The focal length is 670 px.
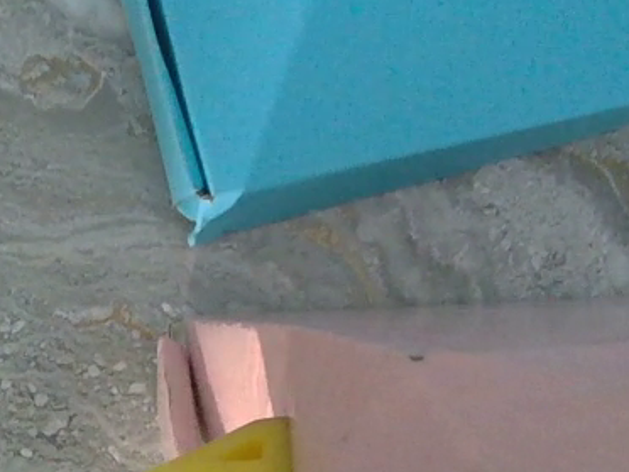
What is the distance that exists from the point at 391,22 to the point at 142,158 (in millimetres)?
79

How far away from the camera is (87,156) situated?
181 millimetres

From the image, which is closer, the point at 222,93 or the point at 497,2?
the point at 222,93

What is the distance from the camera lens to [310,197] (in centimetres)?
18.6

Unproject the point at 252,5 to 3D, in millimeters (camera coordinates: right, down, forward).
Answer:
(-16, -60, 169)

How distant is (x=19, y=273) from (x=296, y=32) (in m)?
0.097

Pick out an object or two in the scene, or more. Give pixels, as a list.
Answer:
- pink wall (531, 464)

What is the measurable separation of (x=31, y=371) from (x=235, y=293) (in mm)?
58

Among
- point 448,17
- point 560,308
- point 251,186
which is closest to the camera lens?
point 251,186

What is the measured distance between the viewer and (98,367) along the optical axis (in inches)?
6.93

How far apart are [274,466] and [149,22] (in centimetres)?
12.0

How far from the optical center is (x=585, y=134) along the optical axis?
23.4 centimetres

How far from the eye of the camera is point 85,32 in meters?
0.185

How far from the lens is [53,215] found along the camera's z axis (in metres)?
0.176

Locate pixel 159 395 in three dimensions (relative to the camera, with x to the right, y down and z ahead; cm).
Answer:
(-4.2, 4.3, 17.9)

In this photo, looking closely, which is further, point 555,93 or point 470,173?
point 470,173

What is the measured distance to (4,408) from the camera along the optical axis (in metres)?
0.167

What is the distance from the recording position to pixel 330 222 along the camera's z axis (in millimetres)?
204
